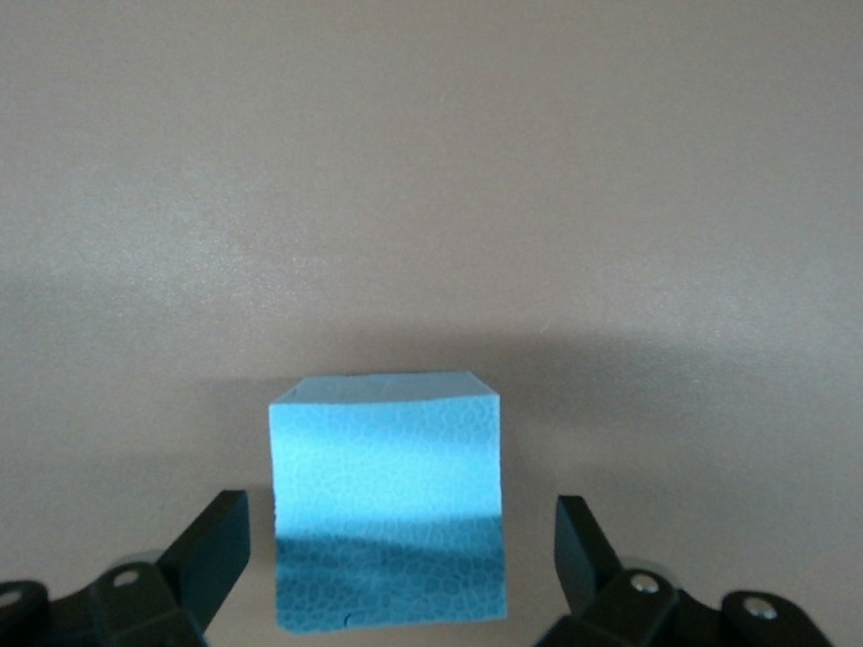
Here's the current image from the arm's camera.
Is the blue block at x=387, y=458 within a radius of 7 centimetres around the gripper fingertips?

yes

